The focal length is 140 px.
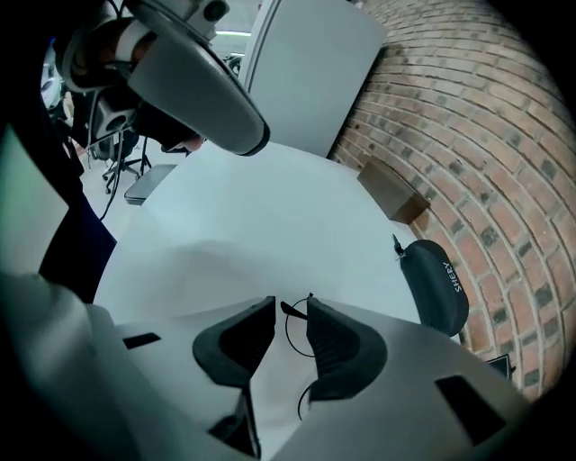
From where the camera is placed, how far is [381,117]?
0.422 metres

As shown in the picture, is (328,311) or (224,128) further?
(328,311)

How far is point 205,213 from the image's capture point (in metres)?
0.157

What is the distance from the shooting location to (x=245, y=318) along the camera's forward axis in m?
0.069

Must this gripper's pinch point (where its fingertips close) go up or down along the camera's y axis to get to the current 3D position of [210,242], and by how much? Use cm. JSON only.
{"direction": "up", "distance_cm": 4.1}

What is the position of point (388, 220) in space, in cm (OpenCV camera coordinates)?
(25.4, -3.0, 31.0)

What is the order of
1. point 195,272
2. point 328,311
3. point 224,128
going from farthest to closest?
point 195,272 > point 328,311 > point 224,128

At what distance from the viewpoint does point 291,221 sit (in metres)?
0.193

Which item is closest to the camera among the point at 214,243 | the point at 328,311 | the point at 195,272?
the point at 328,311

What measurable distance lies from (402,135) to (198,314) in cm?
69.1

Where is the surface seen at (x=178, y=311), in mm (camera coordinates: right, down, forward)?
(-95, 67, 86)

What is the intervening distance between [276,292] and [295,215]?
0.117 meters

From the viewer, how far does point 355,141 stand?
59.0 centimetres

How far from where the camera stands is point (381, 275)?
17.9cm

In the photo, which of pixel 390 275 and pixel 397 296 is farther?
pixel 390 275

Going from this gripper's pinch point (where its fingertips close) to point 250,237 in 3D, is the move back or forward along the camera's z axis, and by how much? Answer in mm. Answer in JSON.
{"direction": "forward", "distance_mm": 50}

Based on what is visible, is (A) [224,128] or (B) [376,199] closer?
(A) [224,128]

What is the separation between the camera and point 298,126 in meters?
0.573

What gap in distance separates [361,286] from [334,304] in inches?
1.98

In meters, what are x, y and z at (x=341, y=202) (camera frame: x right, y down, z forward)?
(0.109, -0.064, 0.279)

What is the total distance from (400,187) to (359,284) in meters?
0.280

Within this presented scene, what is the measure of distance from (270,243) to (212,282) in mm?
75

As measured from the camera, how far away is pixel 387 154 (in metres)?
0.422

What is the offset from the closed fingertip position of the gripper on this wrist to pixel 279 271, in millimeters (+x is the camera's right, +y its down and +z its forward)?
(-5, -11, 34)

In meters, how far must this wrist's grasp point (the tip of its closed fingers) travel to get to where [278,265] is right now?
0.042

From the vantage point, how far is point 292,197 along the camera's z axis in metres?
0.233
